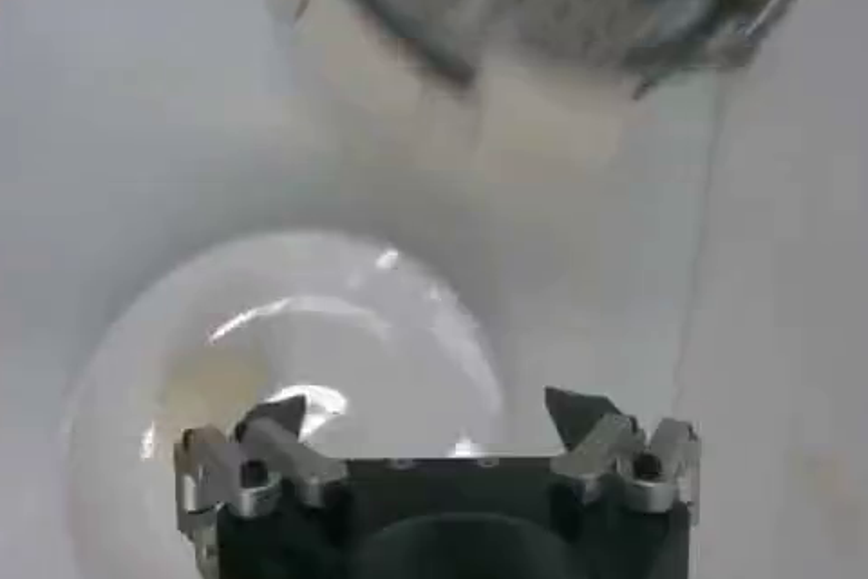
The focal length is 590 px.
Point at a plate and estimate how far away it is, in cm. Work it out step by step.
Location: (136, 413)
Endpoints: (71, 477), (458, 298)
Span in pixels = √((458 − 71)² + (477 − 298)²) = 426 px
Actual span ≈ 28.5 cm
Distance = focal length × actual span / span in pixels = 590 × 28.5 / 426 = 39.5 cm
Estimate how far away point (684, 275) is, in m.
0.548
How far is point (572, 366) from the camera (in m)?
0.508
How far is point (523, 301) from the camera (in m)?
0.493
